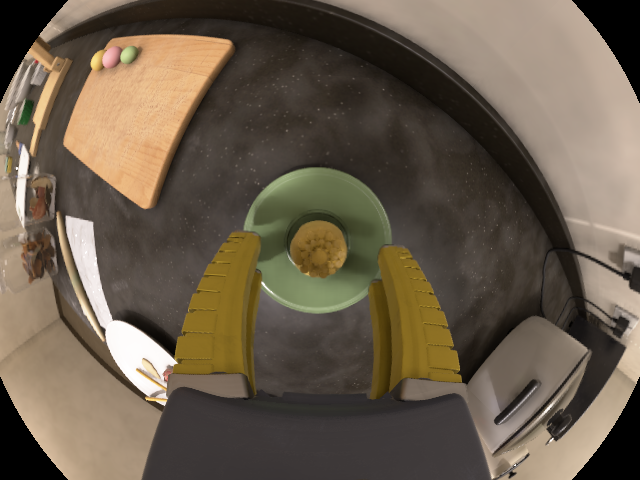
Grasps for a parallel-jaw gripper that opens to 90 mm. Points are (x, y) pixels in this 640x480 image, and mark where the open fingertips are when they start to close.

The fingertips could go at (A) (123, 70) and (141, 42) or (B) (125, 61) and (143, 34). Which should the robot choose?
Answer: A

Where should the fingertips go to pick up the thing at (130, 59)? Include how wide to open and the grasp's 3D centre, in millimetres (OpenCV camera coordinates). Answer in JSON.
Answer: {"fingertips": [[117, 67], [149, 45]], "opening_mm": 62, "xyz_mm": [-240, -234, 111]}

